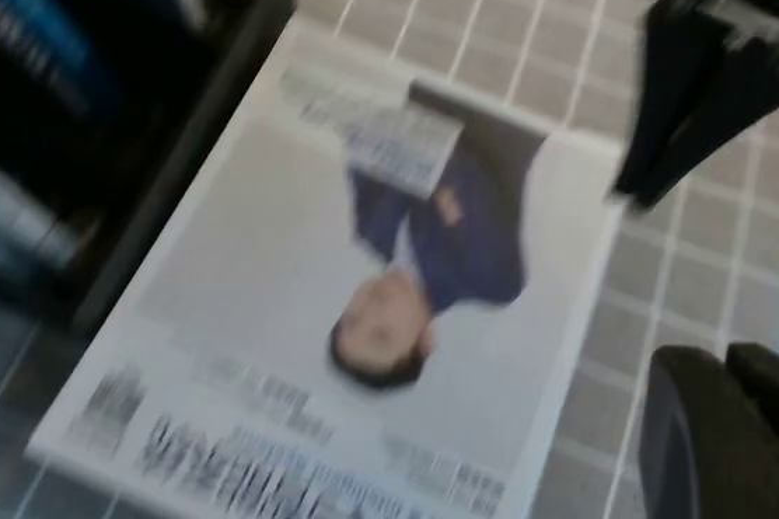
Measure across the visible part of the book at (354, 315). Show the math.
True size ≈ 23.0 cm
Edge pixels: (158, 237), (564, 399)
Apparent size = sqrt((564 - 158)^2 + (399 - 237)^2) = 437 px
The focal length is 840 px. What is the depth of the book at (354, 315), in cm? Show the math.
Distance = focal length * true size / apparent size = 840 * 23.0 / 437 = 44.2 cm
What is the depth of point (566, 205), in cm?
48.6
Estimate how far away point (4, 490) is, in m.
0.44
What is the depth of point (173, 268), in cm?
44.7
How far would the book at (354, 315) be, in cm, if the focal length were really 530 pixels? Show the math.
Distance = focal length * true size / apparent size = 530 * 23.0 / 437 = 27.9 cm
